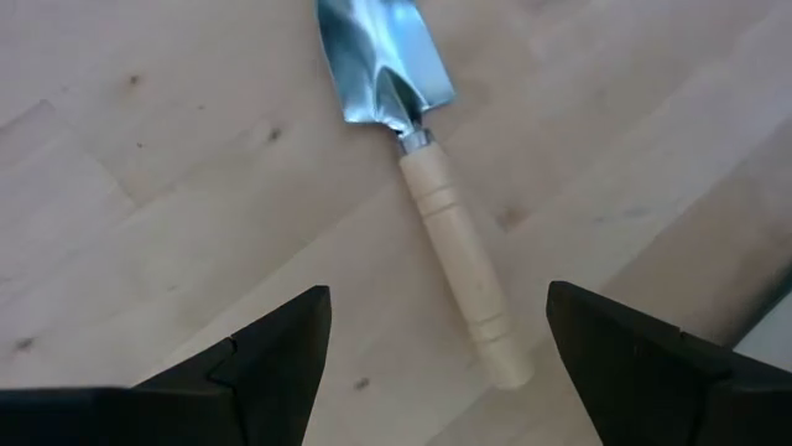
<question>Measure the gap from the fingertips to the trowel at (391, 81). Answer in millimetres.</question>
<answer>83 mm.</answer>
<question>Estimate depth: the wooden handle at (458, 243). Answer in millimetres.</question>
<answer>160 mm.</answer>
<question>In which direction and by how much should the end effector translate sideways to align with the wooden handle at (458, 243)? Answer in millimetres.</question>
<answer>13 mm right.</answer>
